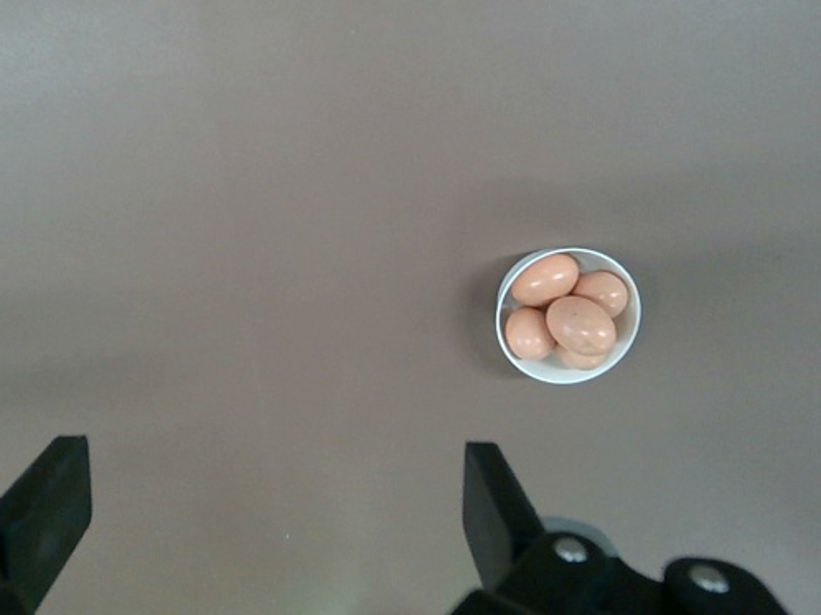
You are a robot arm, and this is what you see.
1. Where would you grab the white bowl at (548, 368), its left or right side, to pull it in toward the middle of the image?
Left.
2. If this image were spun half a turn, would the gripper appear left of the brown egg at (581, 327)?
No.
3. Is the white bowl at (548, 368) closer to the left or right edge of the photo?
Right.
